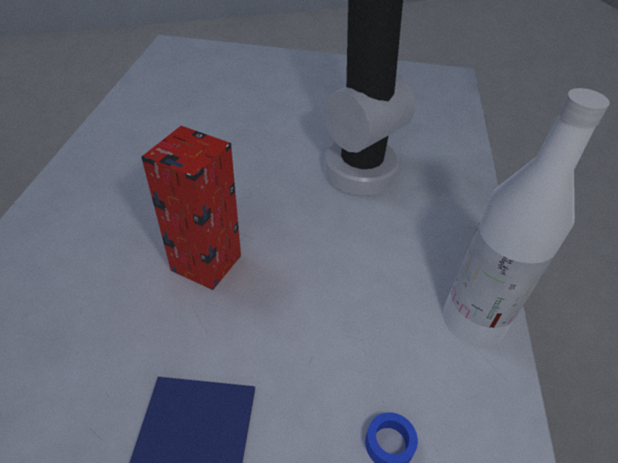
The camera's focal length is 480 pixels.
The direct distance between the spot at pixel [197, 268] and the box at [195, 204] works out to 112 millimeters.
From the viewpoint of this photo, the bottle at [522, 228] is 425 millimeters away.
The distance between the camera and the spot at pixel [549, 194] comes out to 408 millimeters.
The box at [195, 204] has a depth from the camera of 493 millimeters.
